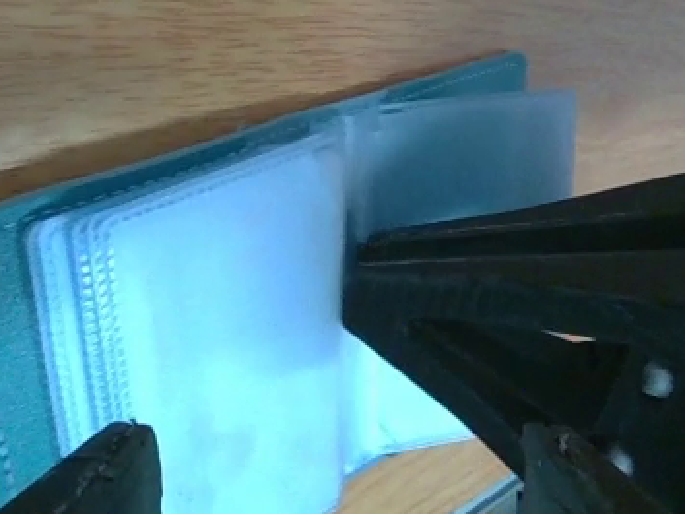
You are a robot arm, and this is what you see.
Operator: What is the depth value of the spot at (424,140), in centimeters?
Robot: ~17.3 cm
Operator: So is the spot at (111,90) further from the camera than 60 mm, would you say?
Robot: Yes
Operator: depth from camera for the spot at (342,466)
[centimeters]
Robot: ~18.9 cm
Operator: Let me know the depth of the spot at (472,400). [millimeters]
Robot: ~161 mm
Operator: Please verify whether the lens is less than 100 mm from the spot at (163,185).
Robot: No
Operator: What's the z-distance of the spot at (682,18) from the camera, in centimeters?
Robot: ~28.3 cm
